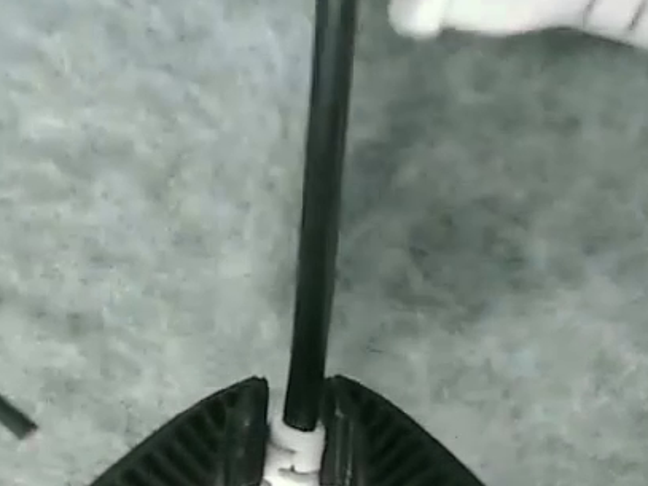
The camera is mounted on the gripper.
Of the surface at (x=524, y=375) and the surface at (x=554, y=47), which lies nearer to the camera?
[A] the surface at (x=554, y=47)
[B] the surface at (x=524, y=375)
A
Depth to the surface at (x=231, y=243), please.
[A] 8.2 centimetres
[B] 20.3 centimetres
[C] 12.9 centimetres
C
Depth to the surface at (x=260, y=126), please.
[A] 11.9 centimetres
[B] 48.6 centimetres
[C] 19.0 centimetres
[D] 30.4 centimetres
A
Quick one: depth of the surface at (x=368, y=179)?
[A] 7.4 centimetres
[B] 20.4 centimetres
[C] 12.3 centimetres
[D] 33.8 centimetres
C
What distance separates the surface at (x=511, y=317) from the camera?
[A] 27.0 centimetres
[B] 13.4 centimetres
B
